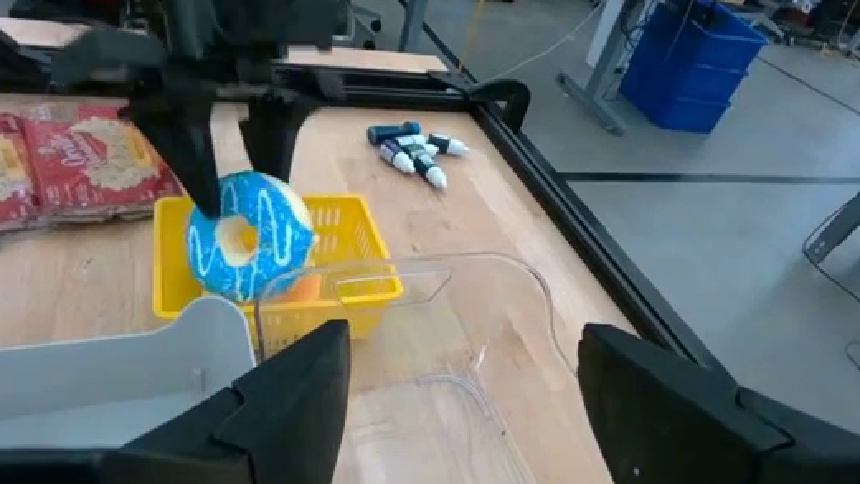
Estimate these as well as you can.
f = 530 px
Q1. If the blue-iced donut @ (266, 218) is the target, is a rightward correction in the camera view the wrong move? Return JSON.
A1. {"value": "yes"}

Q2. Taking x to grow rightward, would the offset dx = x_object - x_centre for the blue-iced donut @ (266, 218) be positive or negative? Return JSON.
A2. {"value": "negative"}

